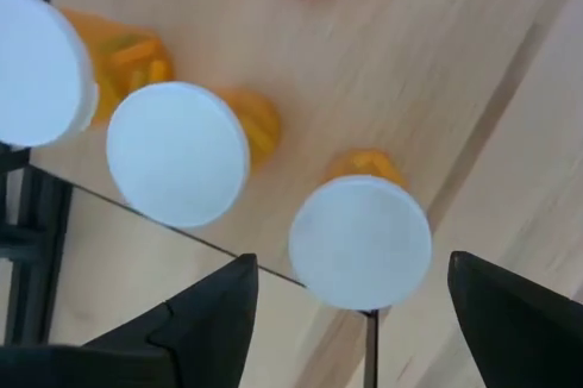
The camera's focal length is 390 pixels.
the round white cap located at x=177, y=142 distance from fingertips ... 7 cm.
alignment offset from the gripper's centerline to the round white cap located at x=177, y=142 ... 5 cm to the left / 3 cm up.
